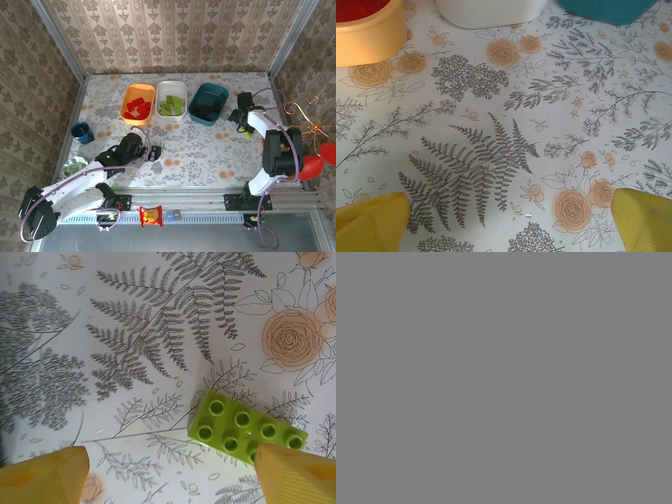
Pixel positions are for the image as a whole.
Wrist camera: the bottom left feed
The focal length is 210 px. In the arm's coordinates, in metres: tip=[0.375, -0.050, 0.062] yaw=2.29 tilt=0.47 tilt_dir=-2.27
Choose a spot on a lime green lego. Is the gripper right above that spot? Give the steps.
Lime green lego: pixel (245, 433)
Going straight down, the gripper lands at: (176, 431)
Gap right in the picture ≈ 0.042 m
Gap up in the picture ≈ 0.003 m
Picture right, in the arm's axes = (cos(yaw), sin(yaw)) = (cos(2.29), sin(2.29)) = (-0.659, 0.752)
Picture up, in the arm's axes = (-sin(yaw), cos(yaw)) = (-0.752, -0.659)
Move = gap right × picture right + gap up × picture up = 0.042 × (-0.659, 0.752) + 0.003 × (-0.752, -0.659) = (-0.030, 0.030) m
Target = tip + move = (0.375, -0.050) + (-0.030, 0.030) = (0.345, -0.020) m
Length of the move = √((-0.030)² + 0.030²) = 0.042 m
Lined up (within 0.02 m)? 0.042 ≥ 0.02, so no
